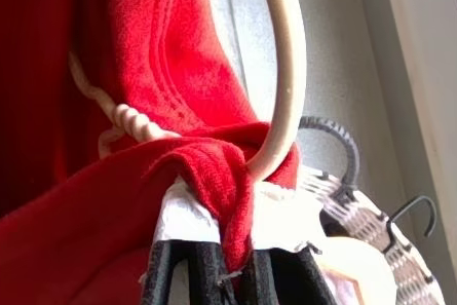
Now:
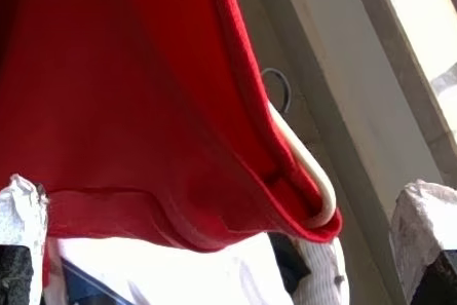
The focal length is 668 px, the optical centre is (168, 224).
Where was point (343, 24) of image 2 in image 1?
out of view
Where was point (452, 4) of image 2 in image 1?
out of view
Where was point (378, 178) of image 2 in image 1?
out of view
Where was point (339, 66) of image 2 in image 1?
out of view
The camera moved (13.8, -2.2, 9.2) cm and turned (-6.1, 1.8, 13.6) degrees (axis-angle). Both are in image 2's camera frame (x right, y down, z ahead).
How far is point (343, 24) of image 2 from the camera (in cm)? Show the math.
Same point in image 1: out of view, so can't triangulate
Depth ≈ 84.0 cm
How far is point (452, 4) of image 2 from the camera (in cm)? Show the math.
Same point in image 1: out of view, so can't triangulate
Depth ≈ 75.0 cm
